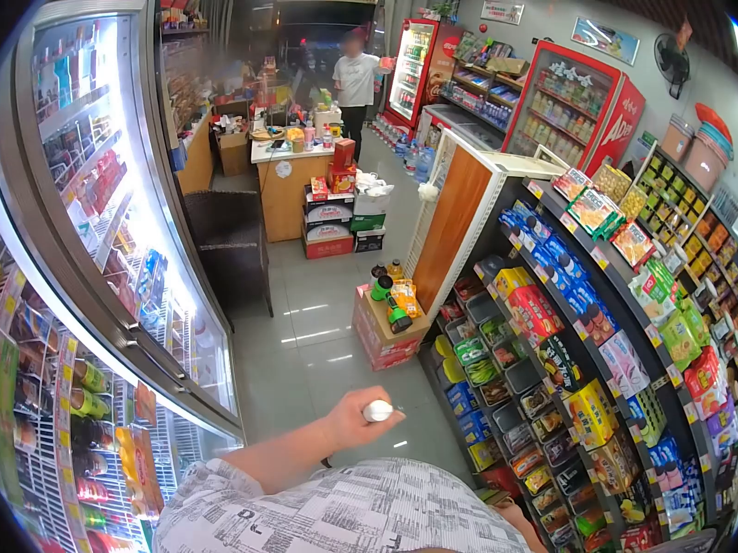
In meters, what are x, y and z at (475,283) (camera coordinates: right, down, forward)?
(0.494, 0.033, 1.256)

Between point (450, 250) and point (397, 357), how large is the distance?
83.5cm

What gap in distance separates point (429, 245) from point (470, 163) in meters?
0.507

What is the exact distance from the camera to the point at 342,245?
2519mm

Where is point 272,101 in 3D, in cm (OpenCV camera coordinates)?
(-109.9, -195.0, 259.3)

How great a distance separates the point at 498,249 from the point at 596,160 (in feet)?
4.956

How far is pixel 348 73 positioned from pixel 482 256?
254.5 cm

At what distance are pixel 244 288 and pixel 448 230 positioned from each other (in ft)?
4.798

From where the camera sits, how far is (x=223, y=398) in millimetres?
1308

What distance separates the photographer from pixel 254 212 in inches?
71.04

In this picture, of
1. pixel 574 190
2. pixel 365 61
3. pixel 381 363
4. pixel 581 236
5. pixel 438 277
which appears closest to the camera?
pixel 581 236

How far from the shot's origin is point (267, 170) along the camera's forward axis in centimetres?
188.0

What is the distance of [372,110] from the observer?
4.792 metres

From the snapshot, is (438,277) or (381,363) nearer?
(438,277)

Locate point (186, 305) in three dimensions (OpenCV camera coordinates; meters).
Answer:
(-0.944, 0.147, 1.244)

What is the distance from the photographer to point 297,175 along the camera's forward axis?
1999 millimetres

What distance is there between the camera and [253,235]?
5.984 feet

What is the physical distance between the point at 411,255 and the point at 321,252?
1.226 meters

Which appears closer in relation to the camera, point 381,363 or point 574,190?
point 574,190

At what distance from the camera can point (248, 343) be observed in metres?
1.823

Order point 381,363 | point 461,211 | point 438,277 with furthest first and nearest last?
point 381,363
point 438,277
point 461,211

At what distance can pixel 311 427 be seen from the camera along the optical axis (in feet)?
1.387
